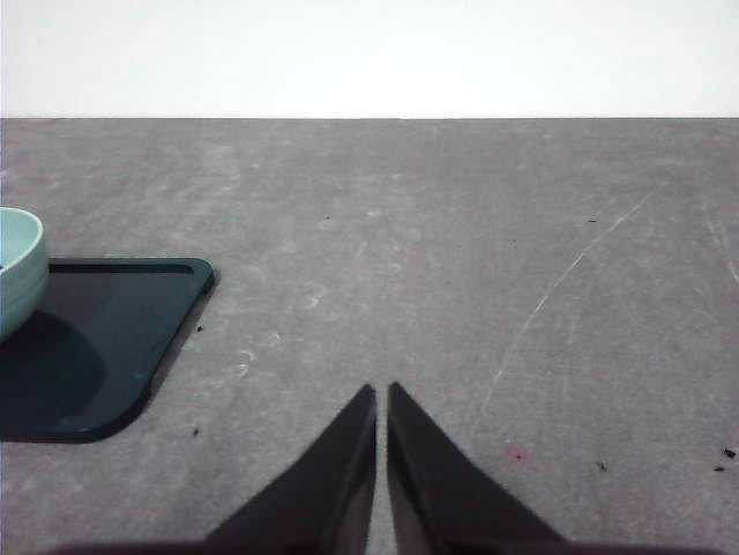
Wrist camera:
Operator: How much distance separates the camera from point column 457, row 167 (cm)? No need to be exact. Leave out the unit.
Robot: 55
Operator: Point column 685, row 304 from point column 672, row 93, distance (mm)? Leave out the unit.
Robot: 437
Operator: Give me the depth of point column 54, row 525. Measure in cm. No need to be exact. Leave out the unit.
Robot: 22
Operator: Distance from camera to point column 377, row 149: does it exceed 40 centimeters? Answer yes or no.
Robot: yes
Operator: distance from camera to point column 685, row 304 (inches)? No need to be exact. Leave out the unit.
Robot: 14
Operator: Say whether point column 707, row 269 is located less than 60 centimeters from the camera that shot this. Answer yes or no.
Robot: yes
